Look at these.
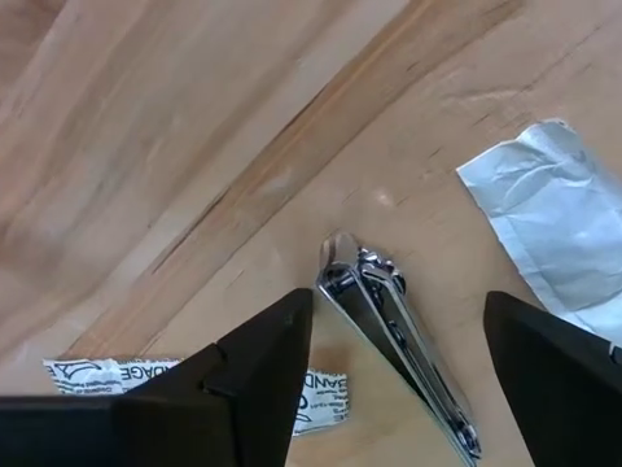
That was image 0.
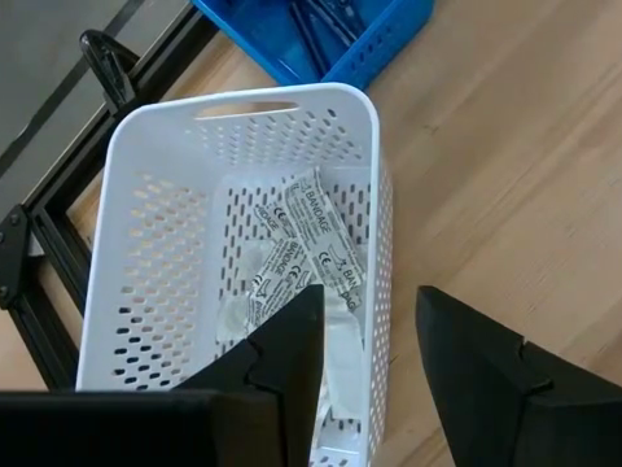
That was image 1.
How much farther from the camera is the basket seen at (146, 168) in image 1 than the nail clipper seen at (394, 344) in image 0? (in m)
0.135 meters
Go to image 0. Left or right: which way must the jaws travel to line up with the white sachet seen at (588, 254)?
right
